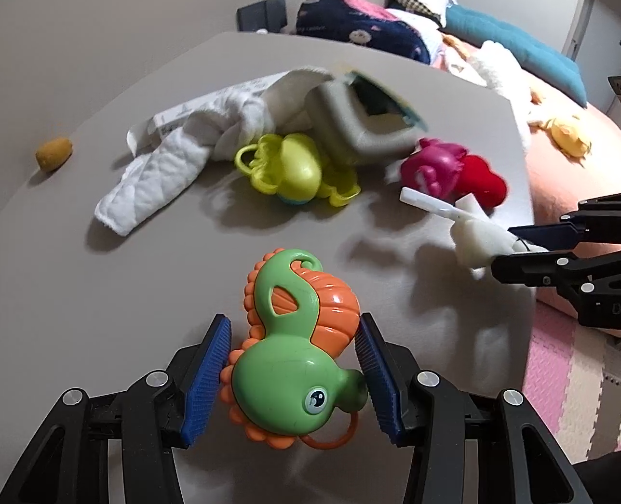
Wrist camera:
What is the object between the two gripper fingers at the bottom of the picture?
It is a toy seahorse.
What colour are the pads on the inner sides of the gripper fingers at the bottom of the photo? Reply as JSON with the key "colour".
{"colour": "blue"}
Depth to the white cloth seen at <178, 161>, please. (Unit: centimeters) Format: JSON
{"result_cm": 18.7}
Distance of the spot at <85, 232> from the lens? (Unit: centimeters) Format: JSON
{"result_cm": 18.4}
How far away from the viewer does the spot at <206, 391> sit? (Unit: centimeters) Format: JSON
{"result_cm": 8.2}
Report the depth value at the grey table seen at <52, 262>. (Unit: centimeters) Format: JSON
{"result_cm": 16.9}
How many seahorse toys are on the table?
Just one
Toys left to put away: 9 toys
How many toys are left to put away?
9 toys
